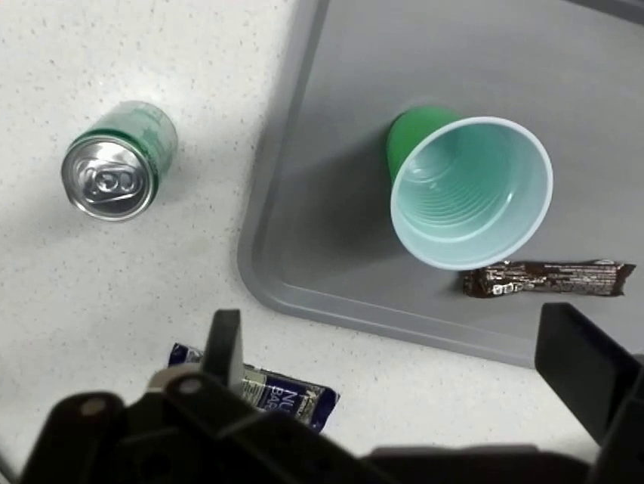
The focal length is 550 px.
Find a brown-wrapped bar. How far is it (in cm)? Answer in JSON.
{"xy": [511, 277], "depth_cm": 45.5}
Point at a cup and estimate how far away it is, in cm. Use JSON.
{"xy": [471, 171], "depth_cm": 39.1}
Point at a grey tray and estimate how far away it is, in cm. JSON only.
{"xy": [632, 88], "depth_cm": 40.8}
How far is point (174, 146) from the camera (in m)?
0.400
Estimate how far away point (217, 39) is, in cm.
39.0
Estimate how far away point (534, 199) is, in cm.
32.9
